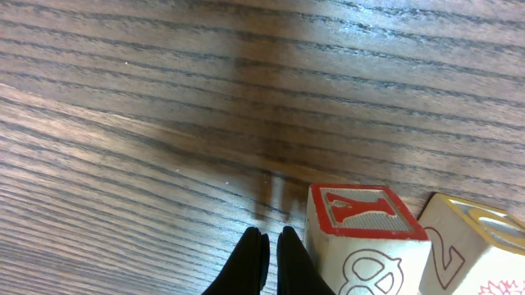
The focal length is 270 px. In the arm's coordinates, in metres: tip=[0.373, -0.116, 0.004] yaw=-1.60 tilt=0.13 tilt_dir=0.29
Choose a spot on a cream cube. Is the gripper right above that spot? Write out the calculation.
Cream cube: at (475, 246)
Spot straight below the gripper: (262, 223)
Error right in the picture ~ 0.062 m
Error up in the picture ~ 0.013 m (measured parallel to the ground, though from here the point appears below the landing spot)
Picture right, in the arm's axes = (cos(yaw), sin(yaw)) = (cos(-1.60), sin(-1.60)) = (-0.029, -1.000)
Picture up, in the arm's axes = (-sin(yaw), cos(yaw)) = (1.000, -0.029)
Move = error right * picture right + error up * picture up = 0.062 * (-0.029, -1.000) + 0.013 * (1.000, -0.029) = (0.011, -0.062) m
Goal = tip + move = (0.373, -0.116) + (0.011, -0.062) = (0.384, -0.178) m
Length of the move = sqrt(0.011**2 + (-0.062)**2) = 0.063 m
Lined up (within 0.02 m)? 0.063 >= 0.02, so no
